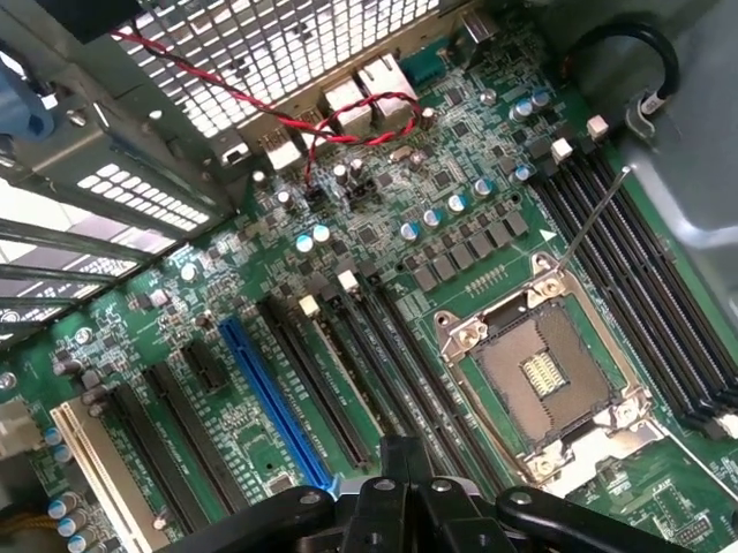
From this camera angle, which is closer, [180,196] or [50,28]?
[50,28]

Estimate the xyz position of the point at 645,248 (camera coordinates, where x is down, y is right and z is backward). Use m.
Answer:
(-0.016, 0.135, -0.219)

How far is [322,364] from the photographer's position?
218mm

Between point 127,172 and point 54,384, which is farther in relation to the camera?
point 54,384

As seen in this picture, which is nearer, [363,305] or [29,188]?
[29,188]

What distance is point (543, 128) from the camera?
0.736 feet

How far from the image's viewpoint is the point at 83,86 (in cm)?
11.3

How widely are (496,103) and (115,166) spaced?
17.7 cm

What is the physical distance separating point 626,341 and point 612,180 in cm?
7.9

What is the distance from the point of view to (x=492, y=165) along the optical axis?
0.224 meters

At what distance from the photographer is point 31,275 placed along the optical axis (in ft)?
0.535

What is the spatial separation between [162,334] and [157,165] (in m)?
0.103

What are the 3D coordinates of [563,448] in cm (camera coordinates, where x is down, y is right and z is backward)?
(7.9, 9.3, -21.4)

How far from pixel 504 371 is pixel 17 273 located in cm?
20.2

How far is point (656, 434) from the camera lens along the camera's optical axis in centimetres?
20.3

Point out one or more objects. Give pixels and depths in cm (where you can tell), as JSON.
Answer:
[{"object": "ram", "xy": [356, 378], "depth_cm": 21.7}, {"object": "bare socket", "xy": [542, 375], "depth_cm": 21.9}, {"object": "red wire", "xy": [345, 139]}, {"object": "pale latch", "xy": [308, 305], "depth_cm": 20.1}]

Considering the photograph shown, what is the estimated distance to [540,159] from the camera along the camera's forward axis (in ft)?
0.726

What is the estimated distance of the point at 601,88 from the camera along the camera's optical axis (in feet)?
0.700
